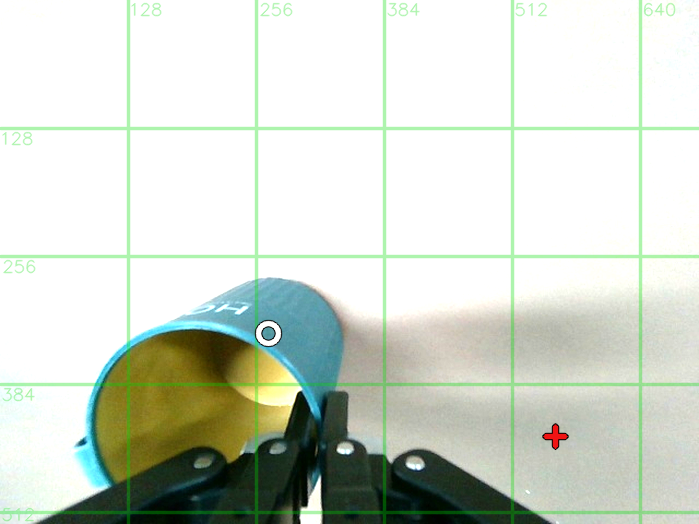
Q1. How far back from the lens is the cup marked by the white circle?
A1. The cup marked by the white circle sits about 0.150 metres away.

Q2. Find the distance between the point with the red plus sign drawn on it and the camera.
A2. Roughly 0.217 metres from the viewpoint.

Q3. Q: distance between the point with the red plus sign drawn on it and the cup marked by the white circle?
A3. It's about 0.164 metres.

